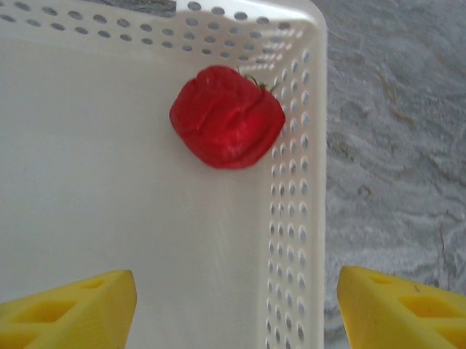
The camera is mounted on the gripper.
(1) Quick check: width of the red pepper @ (227, 118)? Give it in cm.
Solution: About 6.8 centimeters
(2) Depth reading at the red pepper @ (227, 118)? Give it in cm.
Solution: About 17.0 centimeters
